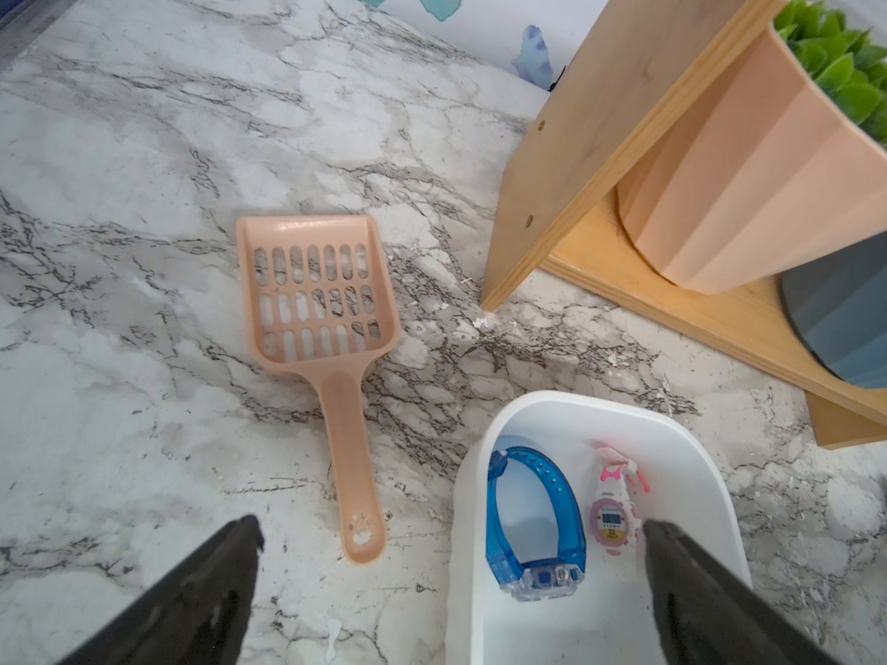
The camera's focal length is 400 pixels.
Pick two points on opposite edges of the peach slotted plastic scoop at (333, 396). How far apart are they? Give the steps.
Actual size ≈ 19.2 cm
Opposite edges: (308, 216), (357, 563)
Apparent size = √((357 - 308)² + (563 - 216)²) = 350 px
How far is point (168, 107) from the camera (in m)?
0.288
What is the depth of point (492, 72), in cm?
44.9
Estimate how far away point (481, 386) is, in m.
0.285
